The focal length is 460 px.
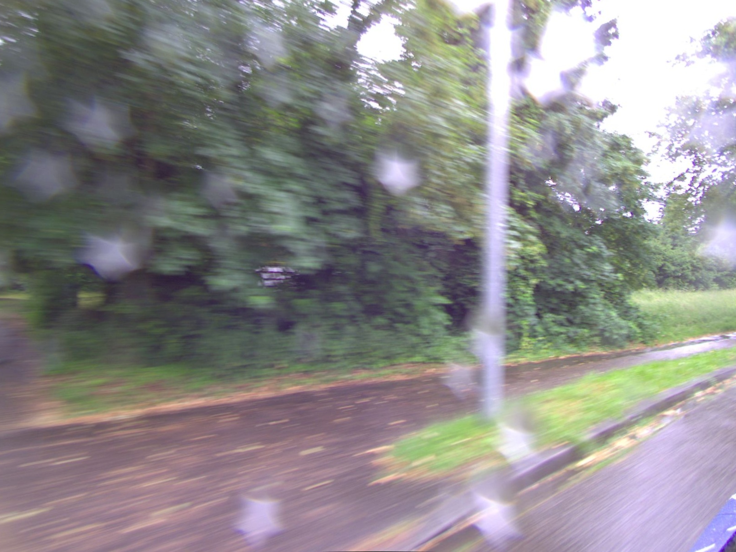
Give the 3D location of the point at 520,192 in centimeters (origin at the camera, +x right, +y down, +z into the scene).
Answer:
(448, -237, 1327)

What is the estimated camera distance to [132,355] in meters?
7.87

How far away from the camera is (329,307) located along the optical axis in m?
9.43

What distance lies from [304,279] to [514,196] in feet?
22.6

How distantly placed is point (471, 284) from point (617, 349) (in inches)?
220

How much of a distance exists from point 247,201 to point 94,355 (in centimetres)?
427

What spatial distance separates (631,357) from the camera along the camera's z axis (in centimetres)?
1327

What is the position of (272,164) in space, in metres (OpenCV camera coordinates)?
(-1.34, -1.51, 6.47)

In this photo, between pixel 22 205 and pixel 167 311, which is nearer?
pixel 22 205

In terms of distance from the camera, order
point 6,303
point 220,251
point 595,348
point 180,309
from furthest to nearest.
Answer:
point 6,303 → point 595,348 → point 180,309 → point 220,251

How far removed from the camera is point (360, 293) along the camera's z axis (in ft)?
41.1

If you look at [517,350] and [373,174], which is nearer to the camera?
[373,174]

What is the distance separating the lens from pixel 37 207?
7.24 metres

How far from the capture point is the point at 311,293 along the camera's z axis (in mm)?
9199

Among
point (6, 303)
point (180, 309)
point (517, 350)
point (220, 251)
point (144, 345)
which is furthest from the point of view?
point (6, 303)

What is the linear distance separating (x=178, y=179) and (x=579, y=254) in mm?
12727

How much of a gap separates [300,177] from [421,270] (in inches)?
215

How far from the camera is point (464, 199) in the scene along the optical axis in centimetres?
786

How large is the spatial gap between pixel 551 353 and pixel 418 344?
4.46 metres

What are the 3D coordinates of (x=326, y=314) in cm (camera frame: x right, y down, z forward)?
(-83, 76, 930)

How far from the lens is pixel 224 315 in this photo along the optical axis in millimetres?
8431

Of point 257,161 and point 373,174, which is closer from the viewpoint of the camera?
point 257,161

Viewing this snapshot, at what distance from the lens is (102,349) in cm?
807
